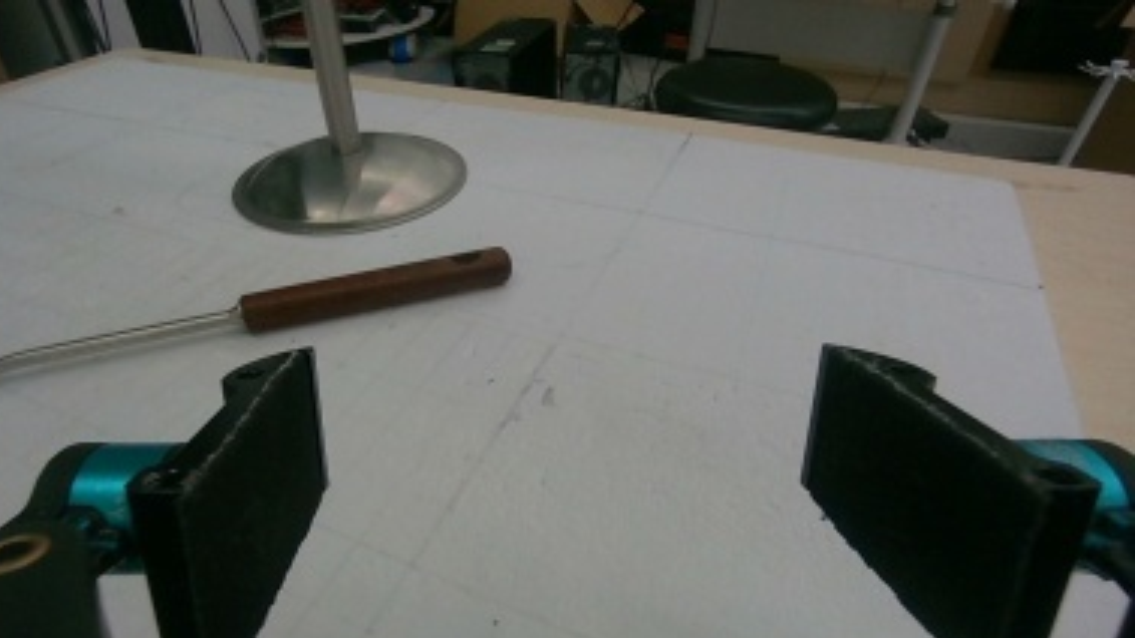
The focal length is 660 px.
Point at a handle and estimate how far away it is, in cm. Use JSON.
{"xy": [362, 293], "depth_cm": 29.9}
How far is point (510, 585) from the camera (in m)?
0.196
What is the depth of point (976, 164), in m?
0.417
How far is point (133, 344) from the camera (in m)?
0.294
